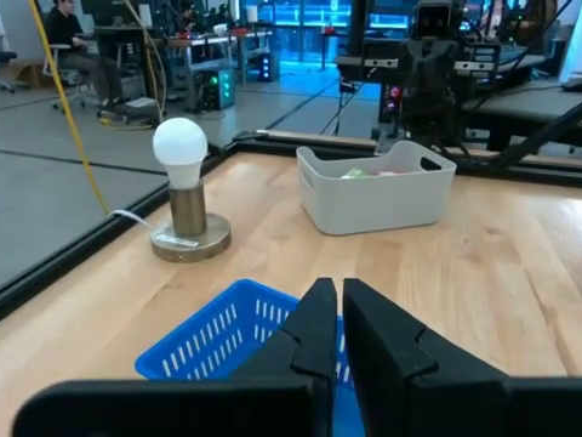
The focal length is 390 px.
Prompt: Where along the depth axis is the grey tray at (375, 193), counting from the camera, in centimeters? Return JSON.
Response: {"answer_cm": 51.3}

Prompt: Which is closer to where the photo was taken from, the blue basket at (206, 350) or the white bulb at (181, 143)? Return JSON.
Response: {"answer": "blue basket"}

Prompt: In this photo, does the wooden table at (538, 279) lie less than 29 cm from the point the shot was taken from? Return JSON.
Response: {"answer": false}

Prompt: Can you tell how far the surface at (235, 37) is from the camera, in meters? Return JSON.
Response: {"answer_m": 4.416}

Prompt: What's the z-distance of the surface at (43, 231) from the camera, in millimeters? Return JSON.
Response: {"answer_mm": 2320}

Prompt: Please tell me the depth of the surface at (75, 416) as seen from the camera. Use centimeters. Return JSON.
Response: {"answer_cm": 3.6}

